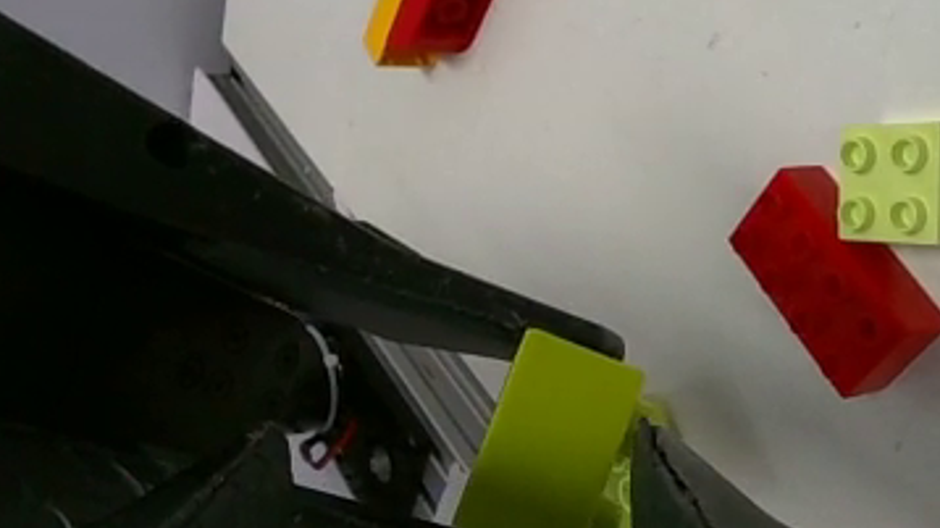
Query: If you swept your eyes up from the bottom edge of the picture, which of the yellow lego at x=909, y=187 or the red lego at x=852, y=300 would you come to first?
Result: The red lego
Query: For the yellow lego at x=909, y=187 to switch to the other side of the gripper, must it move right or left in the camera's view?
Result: Left
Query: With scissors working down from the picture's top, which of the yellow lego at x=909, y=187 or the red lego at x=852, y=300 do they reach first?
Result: The yellow lego
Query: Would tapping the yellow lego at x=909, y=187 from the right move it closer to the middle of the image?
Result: Yes
